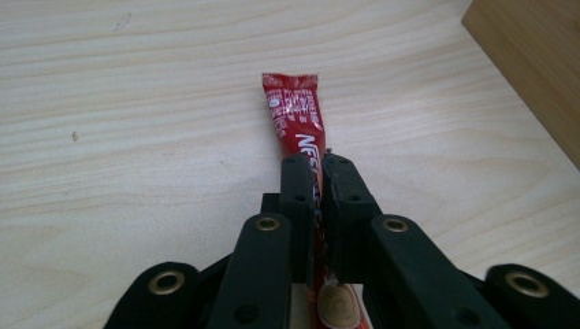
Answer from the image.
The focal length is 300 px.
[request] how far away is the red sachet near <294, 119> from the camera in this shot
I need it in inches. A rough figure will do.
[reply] Seen from the camera, the red sachet near <294, 119> lies at a depth of 5 in.
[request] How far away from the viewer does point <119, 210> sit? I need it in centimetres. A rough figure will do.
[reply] Seen from the camera, point <119, 210> lies at a depth of 12 cm.
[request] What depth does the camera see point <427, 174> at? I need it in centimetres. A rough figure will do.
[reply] Seen from the camera, point <427, 174> lies at a depth of 13 cm.
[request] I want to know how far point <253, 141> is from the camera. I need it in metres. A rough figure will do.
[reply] The z-distance from the camera to point <253, 141> is 0.14 m.
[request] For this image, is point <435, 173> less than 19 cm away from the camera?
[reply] yes
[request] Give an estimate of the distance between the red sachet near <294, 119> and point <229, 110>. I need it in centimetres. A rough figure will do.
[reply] The straight-line distance between the red sachet near <294, 119> and point <229, 110> is 4 cm.
